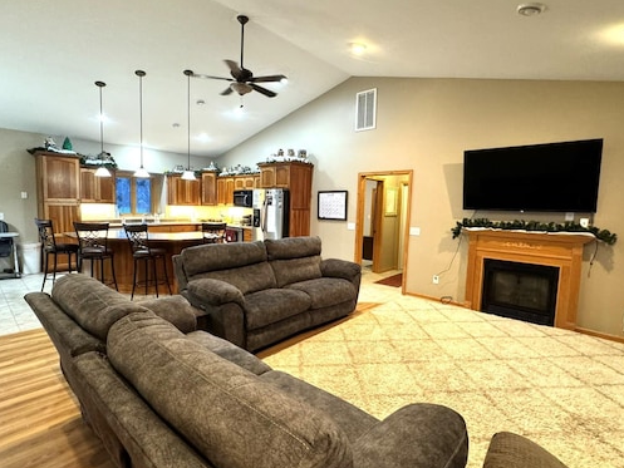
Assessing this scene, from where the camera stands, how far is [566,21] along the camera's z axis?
273 cm

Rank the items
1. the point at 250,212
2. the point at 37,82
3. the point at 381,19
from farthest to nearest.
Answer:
the point at 250,212 > the point at 37,82 > the point at 381,19

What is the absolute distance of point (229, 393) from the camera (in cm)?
85

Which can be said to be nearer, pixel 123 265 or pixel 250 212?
pixel 123 265

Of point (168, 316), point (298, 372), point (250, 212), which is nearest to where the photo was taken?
point (168, 316)

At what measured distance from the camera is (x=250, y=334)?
305 centimetres

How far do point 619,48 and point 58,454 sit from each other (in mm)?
5131

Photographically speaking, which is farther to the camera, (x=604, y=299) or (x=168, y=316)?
(x=604, y=299)

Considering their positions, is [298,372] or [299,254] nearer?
[298,372]

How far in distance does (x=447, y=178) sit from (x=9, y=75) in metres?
6.44

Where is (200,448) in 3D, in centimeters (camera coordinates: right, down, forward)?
(-27, 53, 83)

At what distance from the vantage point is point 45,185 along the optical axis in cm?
645

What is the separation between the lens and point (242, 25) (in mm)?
4217

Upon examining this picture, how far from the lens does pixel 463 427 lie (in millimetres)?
1250

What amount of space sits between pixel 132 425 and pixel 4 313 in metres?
4.65

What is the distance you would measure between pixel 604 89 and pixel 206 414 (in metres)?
5.09

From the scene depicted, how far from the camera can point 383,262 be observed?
7412 mm

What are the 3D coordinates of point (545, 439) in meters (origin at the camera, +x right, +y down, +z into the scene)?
(1.46, 1.29, 2.15)

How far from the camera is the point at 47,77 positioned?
192 inches

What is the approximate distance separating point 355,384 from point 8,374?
2776 millimetres

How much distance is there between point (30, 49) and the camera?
4.22 metres

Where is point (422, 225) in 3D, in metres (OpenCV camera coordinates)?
(1.73, -0.14, 5.36)

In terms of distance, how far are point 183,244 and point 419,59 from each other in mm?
4142
